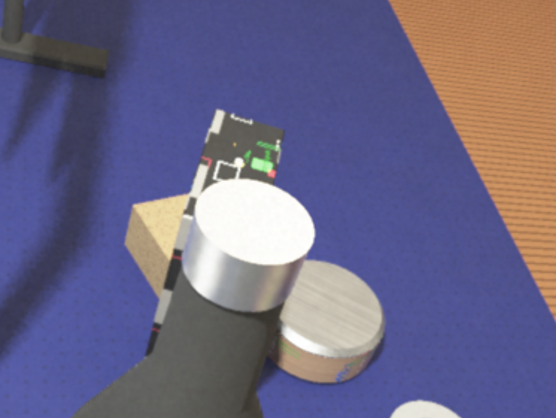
Estimate the distance from the camera to the can at (327, 326). (Unit: cm) 57.4 cm
does pixel (70, 391) sit closer to the lens than pixel (48, 212) does
Return a boolean. True
Given pixel (333, 350) and pixel (63, 64), return the one farther from the camera. Pixel (63, 64)
Is pixel (14, 293) farther from the camera than pixel (407, 245), or is it the other way around? Pixel (407, 245)
Please report the distance between the lens and pixel (128, 241). (Unit: cm) 62.2 cm
